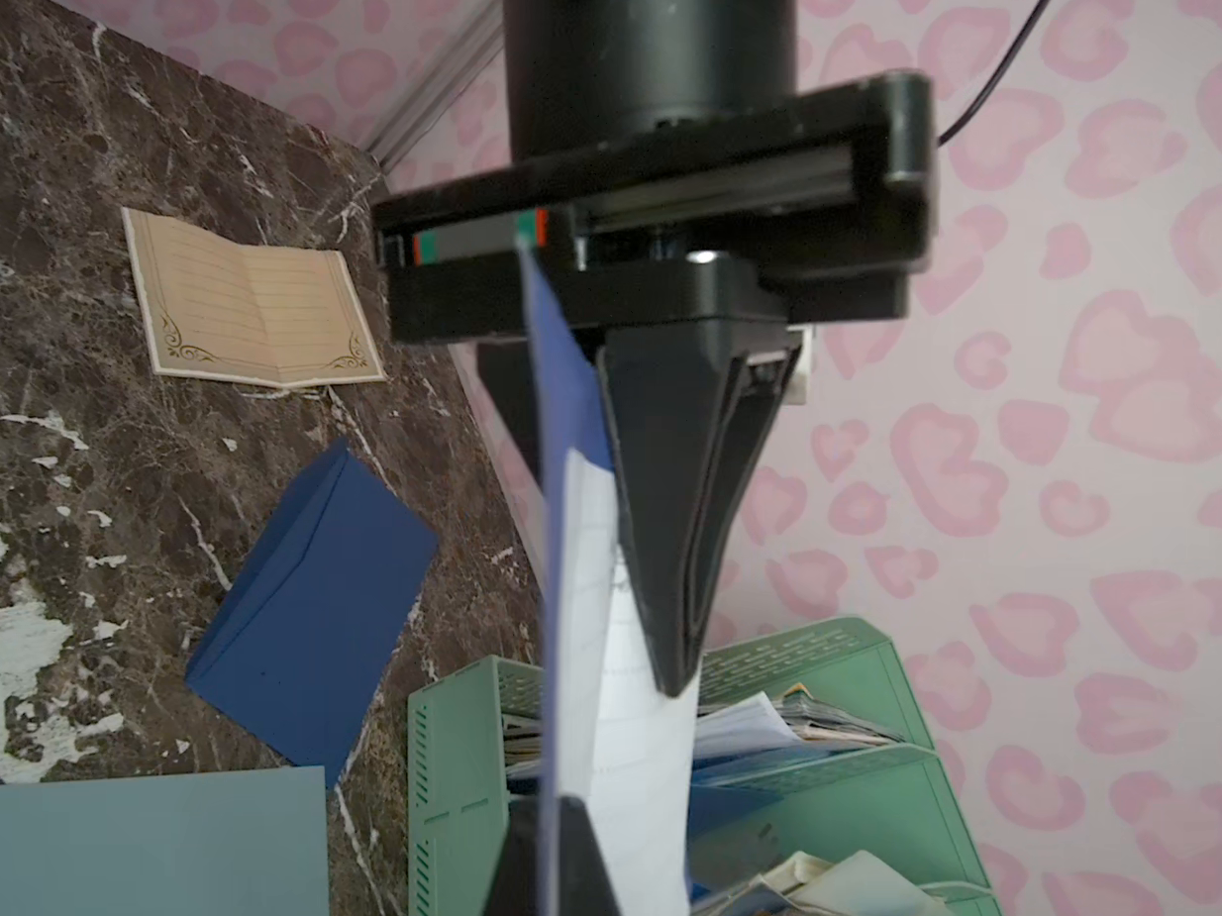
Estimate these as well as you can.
1. Could you tell me whether the tan lined paper would fit into a gap 10 centimeters wide? Answer yes or no.
No
2. Quick one: depth of the tan lined paper?
53.2 centimeters
